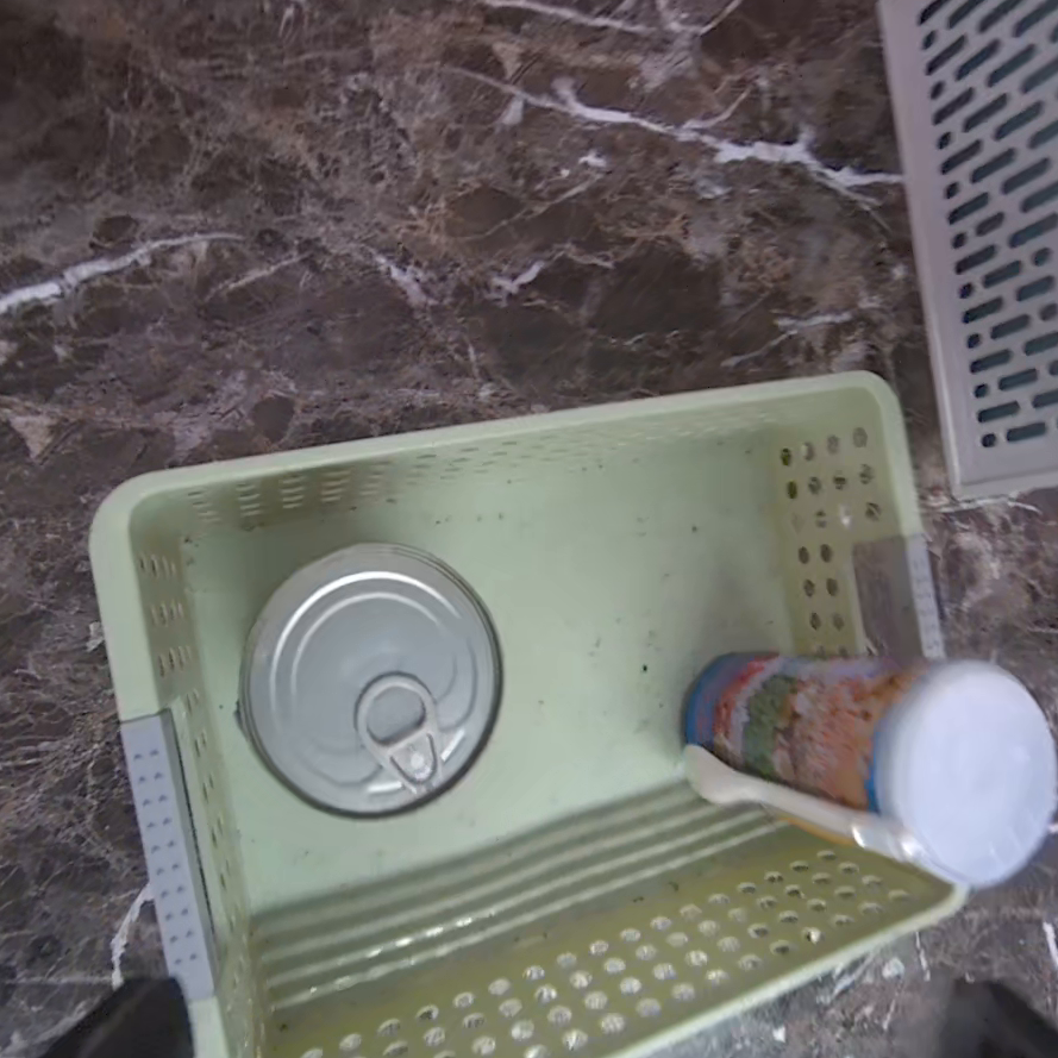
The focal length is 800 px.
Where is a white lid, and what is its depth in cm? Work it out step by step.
Location: (964, 770)
Endpoints: (903, 703), (1044, 838)
Apparent size = sqrt((1044 - 903)^2 + (838 - 703)^2) = 195 px
Physical size ≈ 6.4 cm
Distance = focal length * physical size / apparent size = 800 * 6.4 / 195 = 26.3 cm
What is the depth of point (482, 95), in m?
0.358
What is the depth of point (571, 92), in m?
0.372
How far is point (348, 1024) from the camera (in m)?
0.317
